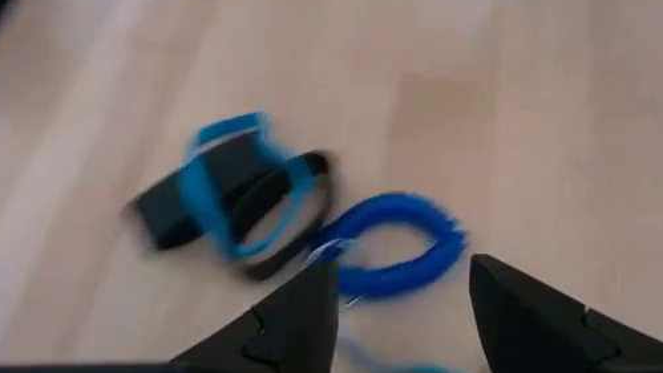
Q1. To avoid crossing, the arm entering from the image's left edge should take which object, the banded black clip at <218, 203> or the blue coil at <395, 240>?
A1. The banded black clip

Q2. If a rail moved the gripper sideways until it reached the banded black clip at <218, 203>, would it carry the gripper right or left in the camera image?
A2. Left

